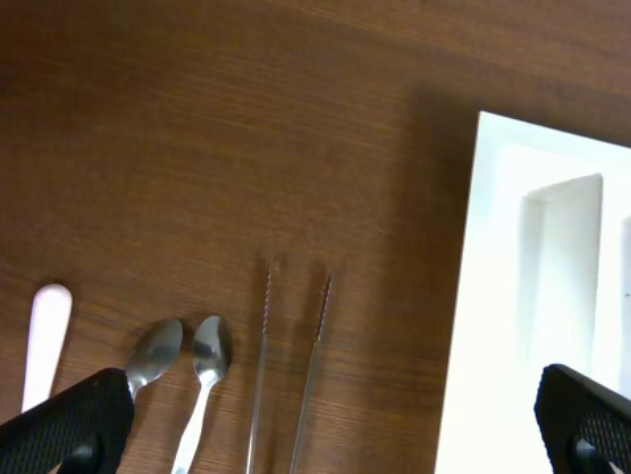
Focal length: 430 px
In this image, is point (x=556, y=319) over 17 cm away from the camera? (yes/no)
Yes
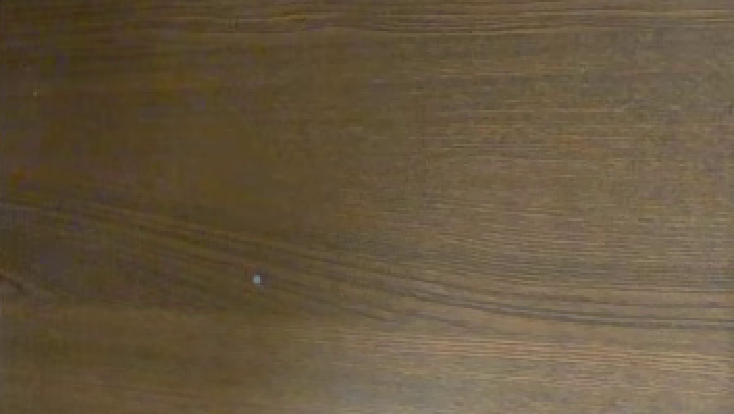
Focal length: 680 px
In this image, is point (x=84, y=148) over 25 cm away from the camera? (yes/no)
Yes
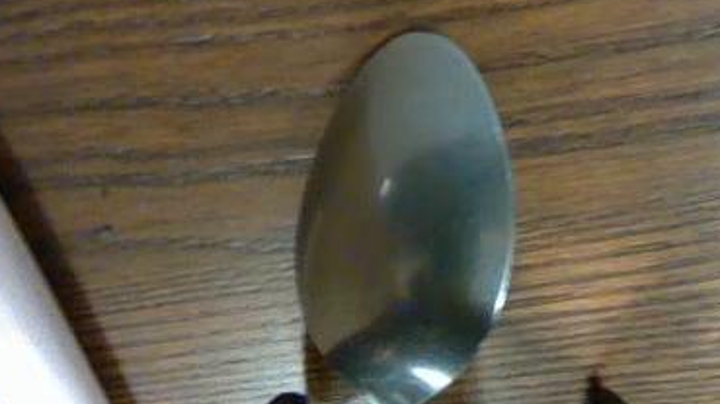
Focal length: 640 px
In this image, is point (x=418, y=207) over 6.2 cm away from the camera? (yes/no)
Yes
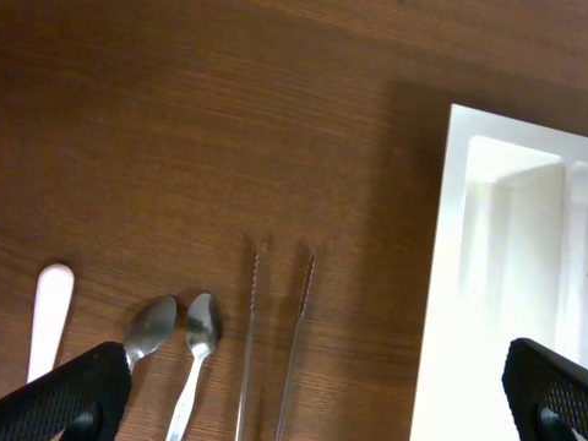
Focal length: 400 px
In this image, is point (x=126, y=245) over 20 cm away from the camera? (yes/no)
Yes
